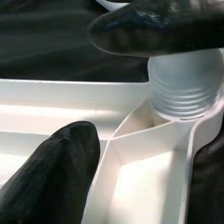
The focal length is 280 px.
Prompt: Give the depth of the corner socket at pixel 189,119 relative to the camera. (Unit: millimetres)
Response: 166

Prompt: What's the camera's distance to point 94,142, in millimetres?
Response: 100

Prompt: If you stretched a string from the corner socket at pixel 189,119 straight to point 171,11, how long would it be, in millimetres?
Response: 81

